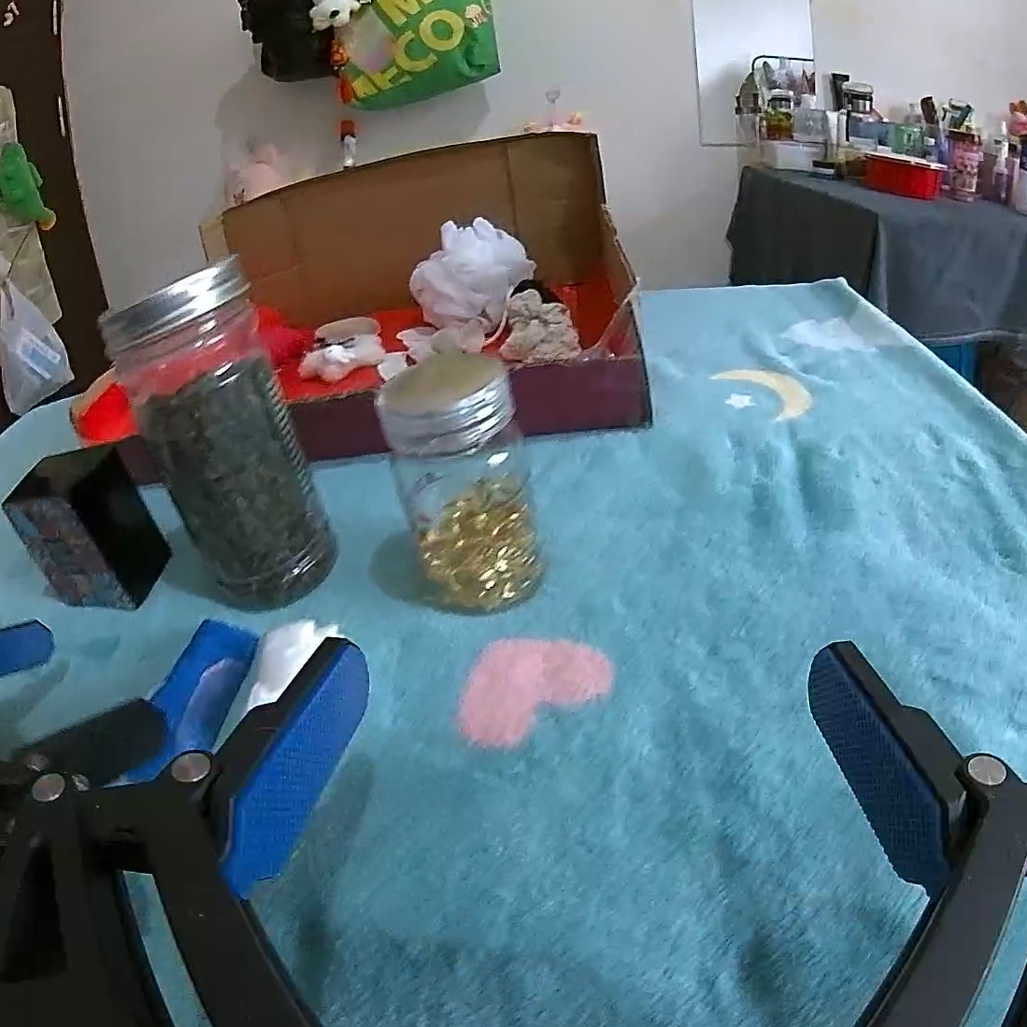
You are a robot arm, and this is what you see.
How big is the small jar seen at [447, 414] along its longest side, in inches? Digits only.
3.4
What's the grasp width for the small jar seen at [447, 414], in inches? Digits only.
1.7
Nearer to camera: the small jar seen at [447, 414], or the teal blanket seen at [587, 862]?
teal blanket
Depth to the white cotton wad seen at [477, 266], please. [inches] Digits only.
15.3
